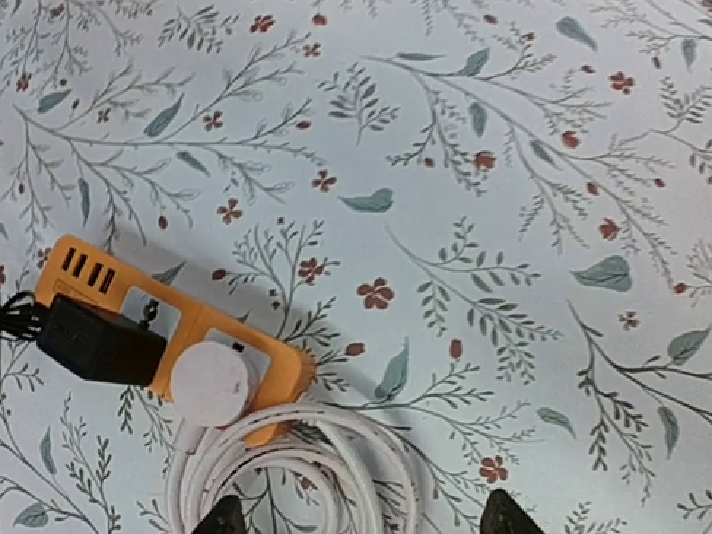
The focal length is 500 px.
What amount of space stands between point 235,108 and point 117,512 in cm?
24.6

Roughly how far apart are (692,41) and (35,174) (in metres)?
0.468

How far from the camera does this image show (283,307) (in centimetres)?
25.2

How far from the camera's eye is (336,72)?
285mm

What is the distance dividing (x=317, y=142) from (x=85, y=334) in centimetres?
16.2

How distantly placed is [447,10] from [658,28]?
0.151 m

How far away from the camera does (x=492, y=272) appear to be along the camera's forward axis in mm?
245

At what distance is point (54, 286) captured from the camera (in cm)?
23.6

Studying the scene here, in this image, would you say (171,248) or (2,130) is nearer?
(171,248)

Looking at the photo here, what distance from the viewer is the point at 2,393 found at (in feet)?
0.845

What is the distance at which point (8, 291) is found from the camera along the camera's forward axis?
0.275m

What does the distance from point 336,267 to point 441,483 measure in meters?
0.120

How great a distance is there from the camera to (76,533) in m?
0.231

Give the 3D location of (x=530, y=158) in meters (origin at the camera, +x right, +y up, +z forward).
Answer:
(0.096, 0.059, 0.258)

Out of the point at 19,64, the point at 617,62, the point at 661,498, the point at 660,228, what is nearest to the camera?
the point at 661,498

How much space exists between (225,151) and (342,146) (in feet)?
0.227

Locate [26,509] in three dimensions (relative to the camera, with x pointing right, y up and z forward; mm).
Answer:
(-204, -151, 237)

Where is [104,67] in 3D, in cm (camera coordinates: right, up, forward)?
(-18.4, 14.4, 31.1)

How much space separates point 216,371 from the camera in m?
0.199

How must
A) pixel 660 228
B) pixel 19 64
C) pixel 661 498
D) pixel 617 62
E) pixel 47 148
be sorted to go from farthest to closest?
pixel 19 64 > pixel 47 148 > pixel 617 62 > pixel 660 228 > pixel 661 498

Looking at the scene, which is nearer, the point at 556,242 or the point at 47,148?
the point at 556,242

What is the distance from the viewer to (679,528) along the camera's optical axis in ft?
0.651

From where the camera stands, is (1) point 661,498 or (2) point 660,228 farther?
(2) point 660,228
